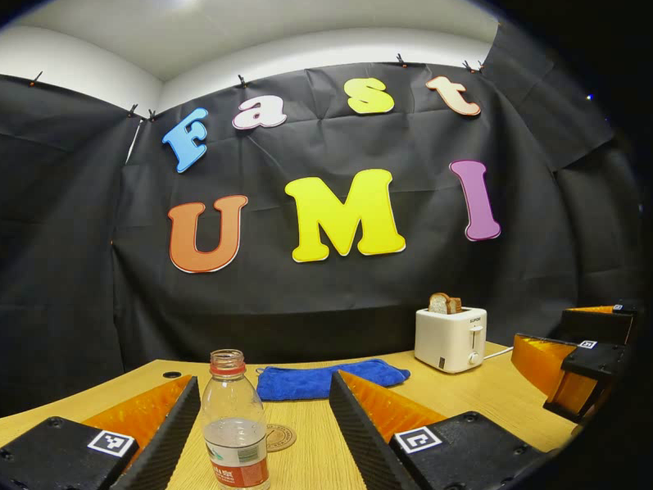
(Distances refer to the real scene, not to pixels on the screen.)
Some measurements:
distance from the spot at [288, 77] to the spot at [197, 156]: 56.9 cm
distance from the spot at [206, 190] to the spot at [202, 141]: 27.5 cm
distance from the spot at [104, 399] to the spot at [456, 241]: 94.8 cm
depth diff the spot at [297, 293] - the spot at [104, 399]: 38.3 cm
distance camera to the spot at [197, 156]: 83.0 cm
range to the spot at [202, 141]: 85.1 cm
